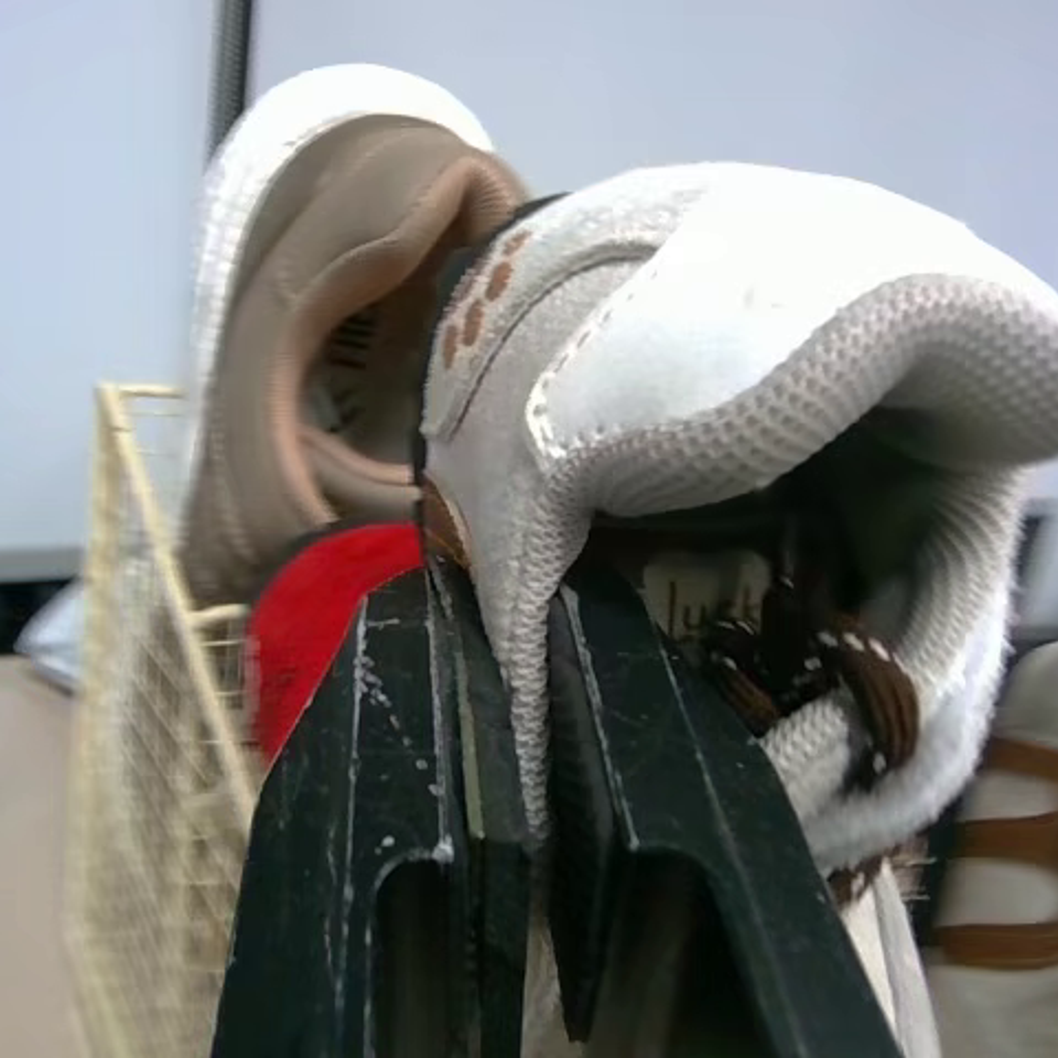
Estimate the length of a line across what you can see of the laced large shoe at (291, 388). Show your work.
True size: about 14.2 cm
Edge pixels: (216, 599), (405, 75)
Apparent size = sqrt((405 - 216)^2 + (599 - 75)^2) = 557 px
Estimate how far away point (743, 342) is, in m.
0.063
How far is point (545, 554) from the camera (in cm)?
7.1
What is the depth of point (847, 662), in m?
0.073
